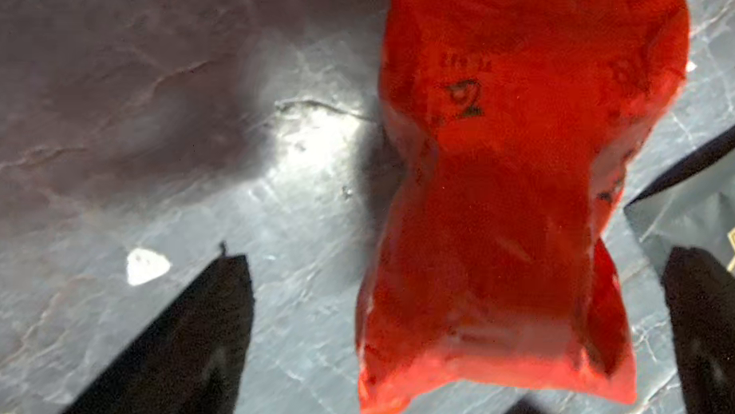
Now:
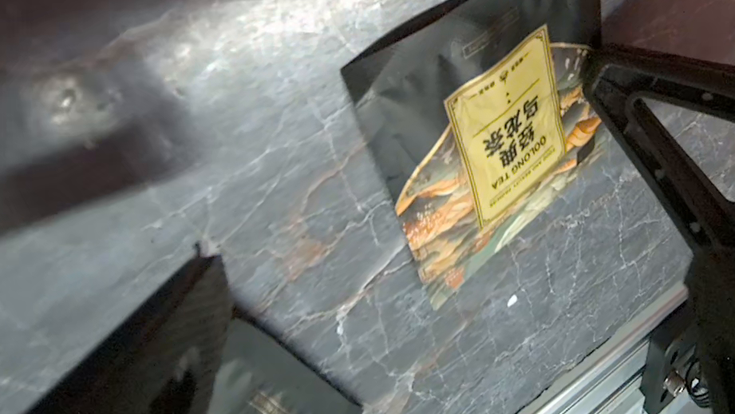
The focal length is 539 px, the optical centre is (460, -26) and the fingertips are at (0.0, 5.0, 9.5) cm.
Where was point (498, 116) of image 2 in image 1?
out of view
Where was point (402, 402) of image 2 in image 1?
out of view
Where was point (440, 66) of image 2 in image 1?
[722, 203]
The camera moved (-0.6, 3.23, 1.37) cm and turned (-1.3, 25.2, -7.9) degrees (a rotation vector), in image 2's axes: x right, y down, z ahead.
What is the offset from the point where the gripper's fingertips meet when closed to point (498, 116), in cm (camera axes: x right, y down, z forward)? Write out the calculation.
Same point in image 1: out of view, so can't triangulate
Estimated depth ≈ 15.5 cm
Right of the camera ≈ 1.1 cm
Down from the camera ≈ 3.8 cm
From the fingertips = (right, down, depth) - fingertips = (1.1, 3.8, 15.5) - (0.0, 5.0, 9.5) = (1.1, -1.2, 6.0) cm
Between the fingers? no
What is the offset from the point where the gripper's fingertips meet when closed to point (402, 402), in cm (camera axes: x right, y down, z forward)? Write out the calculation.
Same point in image 1: out of view, so can't triangulate
Estimated depth ≈ 18.4 cm
Right of the camera ≈ -2.0 cm
Down from the camera ≈ 13.7 cm
From the fingertips = (right, down, depth) - fingertips = (-2.0, 13.7, 18.4) - (0.0, 5.0, 9.5) = (-2.0, 8.7, 8.9) cm
Between the fingers? no
